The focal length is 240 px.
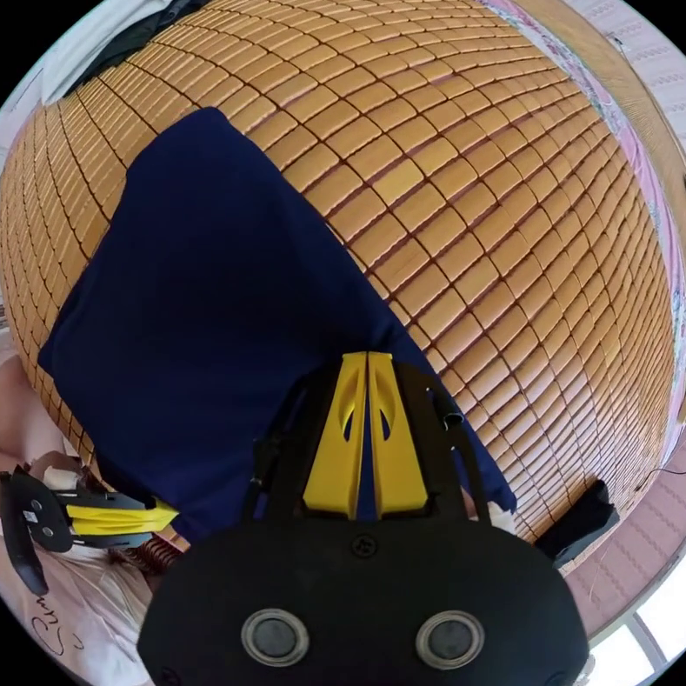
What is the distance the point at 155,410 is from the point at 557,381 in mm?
355

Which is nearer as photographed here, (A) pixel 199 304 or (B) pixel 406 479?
(B) pixel 406 479

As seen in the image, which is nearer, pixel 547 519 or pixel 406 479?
pixel 406 479

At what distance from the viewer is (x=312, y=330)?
0.154 meters

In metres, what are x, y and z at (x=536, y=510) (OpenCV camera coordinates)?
(0.254, 0.224, 0.209)

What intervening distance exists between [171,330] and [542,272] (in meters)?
0.290

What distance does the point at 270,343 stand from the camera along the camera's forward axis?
15.4 cm

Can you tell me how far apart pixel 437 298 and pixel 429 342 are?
0.031 m

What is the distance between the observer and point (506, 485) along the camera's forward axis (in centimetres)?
18.2

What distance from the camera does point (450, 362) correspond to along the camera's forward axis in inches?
6.63

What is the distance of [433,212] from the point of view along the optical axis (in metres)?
0.148

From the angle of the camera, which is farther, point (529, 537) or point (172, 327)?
point (529, 537)

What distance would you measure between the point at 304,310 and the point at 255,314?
0.032 metres

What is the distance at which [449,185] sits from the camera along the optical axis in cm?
14.4

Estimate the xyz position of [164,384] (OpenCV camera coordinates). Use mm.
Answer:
(-134, 29, 154)

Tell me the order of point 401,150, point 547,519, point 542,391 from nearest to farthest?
point 401,150, point 542,391, point 547,519

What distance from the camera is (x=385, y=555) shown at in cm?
3.9

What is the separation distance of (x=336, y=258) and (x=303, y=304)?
35 millimetres

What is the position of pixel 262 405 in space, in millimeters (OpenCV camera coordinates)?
(-57, 42, 161)

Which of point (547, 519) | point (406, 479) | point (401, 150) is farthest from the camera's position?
point (547, 519)

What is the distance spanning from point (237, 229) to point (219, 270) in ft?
0.093

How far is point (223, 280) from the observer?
0.145m

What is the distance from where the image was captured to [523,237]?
15.0 cm
